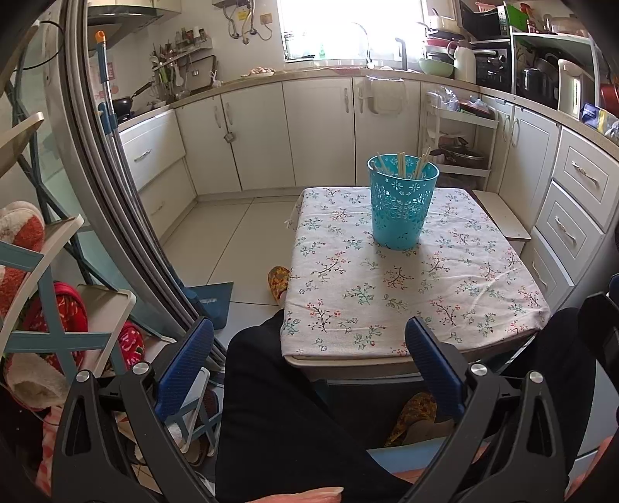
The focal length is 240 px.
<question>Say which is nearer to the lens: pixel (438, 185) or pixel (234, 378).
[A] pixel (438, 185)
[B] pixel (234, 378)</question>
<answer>B</answer>
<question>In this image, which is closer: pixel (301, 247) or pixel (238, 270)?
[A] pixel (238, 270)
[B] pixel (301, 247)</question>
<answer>B</answer>
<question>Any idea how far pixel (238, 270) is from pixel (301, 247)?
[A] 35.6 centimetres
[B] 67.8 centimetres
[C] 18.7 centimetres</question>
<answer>B</answer>
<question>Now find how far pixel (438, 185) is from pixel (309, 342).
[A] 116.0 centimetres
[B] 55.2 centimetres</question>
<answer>A</answer>
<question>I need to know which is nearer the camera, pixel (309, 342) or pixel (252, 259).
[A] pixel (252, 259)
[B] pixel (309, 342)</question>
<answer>B</answer>
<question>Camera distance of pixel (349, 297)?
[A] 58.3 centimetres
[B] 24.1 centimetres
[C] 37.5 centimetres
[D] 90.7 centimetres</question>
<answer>C</answer>
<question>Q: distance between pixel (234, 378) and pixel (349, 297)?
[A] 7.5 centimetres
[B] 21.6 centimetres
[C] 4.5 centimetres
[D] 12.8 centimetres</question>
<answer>B</answer>
